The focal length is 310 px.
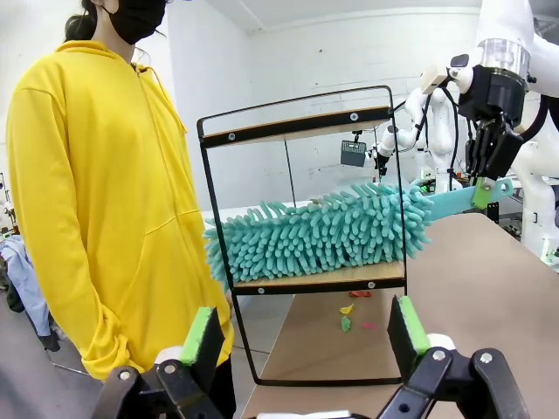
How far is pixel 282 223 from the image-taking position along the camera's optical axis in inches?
13.86

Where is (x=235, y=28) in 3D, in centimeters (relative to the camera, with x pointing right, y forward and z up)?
(-53.7, 287.0, 209.9)

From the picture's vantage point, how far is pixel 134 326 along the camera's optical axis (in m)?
0.480

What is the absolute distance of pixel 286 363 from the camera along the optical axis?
1.470ft

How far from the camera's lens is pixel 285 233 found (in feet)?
1.144

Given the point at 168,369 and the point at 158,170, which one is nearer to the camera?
the point at 168,369

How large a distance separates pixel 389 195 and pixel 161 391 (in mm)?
296

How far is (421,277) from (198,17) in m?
2.529

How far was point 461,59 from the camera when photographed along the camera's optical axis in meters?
0.322

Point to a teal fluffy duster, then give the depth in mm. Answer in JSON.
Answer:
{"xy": [320, 236], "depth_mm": 343}

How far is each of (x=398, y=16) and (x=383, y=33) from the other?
1.000 ft

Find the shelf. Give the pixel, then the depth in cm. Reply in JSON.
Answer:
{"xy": [297, 127], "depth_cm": 30.9}

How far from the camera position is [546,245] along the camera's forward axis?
742 mm

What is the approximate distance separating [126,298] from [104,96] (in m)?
0.338

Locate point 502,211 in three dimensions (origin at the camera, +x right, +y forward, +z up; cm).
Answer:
(264.6, 322.3, 17.4)

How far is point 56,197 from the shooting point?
0.356 m

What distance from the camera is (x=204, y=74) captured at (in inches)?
87.07

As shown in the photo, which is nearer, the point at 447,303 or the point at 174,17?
the point at 447,303

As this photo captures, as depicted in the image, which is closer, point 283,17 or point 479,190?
point 479,190

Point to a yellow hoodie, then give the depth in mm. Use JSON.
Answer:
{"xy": [97, 174], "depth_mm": 423}
